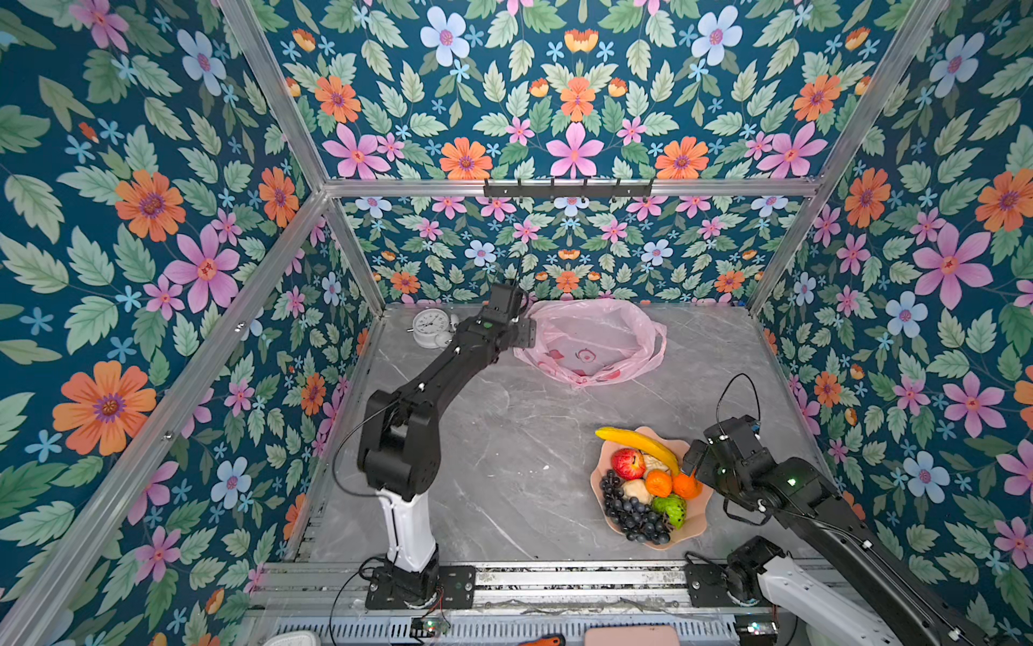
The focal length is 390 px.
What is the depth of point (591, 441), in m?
0.942
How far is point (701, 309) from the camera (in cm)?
123.3
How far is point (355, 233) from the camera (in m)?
1.060
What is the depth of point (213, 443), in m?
0.674
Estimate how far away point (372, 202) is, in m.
0.995
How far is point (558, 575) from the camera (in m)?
0.780
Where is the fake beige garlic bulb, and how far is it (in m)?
(636, 487), 0.817 m
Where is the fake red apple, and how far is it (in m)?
(630, 463), 0.841 m
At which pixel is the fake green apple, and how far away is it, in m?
(675, 507), 0.773 m
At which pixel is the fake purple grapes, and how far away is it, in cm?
(638, 521), 74.9 cm
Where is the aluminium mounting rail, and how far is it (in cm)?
(503, 587), 76.8 cm
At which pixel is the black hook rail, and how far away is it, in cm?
(518, 190), 93.7 cm
